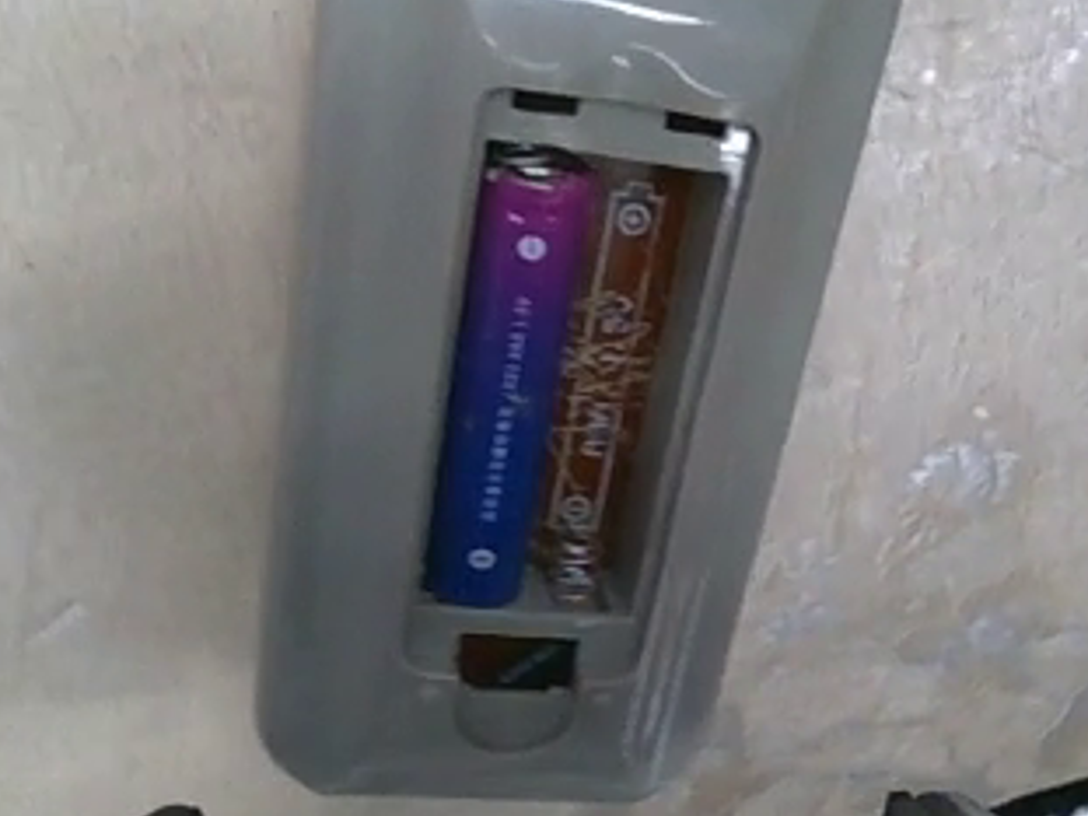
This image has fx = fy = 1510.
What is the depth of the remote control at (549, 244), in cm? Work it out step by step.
Actual size ~ 4.7 cm
Endpoints: (301, 218), (827, 274)
Size in pixels = sqrt((827 - 301)**2 + (274 - 218)**2) = 529 px
Depth = focal length * actual size / size in pixels = 1510 * 4.7 / 529 = 13.4 cm
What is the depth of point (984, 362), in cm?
16.7
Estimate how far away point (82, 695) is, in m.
0.165
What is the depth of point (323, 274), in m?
0.130
